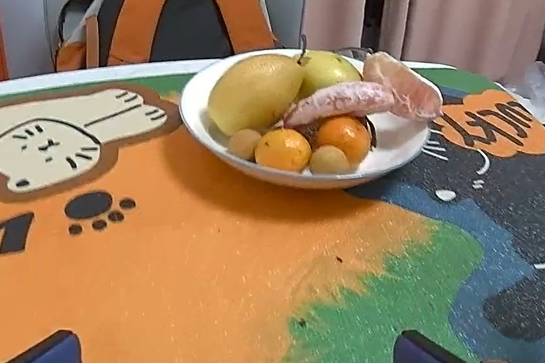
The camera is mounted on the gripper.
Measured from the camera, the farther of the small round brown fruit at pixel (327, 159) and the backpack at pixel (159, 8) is the backpack.
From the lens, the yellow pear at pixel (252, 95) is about 365 millimeters away.
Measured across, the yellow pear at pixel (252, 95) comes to 58 millimeters.
